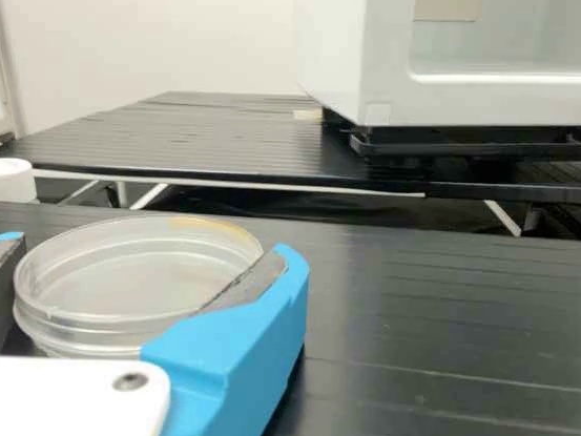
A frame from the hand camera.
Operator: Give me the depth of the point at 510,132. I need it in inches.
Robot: The depth is 14.0 in.
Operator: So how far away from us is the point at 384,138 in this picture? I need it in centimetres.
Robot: 34.7 cm, roughly.
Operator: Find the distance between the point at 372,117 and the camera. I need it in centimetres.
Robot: Around 34.1 cm.
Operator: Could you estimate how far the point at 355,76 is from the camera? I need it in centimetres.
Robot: That's 34.2 cm.
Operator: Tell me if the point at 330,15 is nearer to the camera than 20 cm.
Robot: No.
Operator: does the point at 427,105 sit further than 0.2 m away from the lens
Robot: Yes.
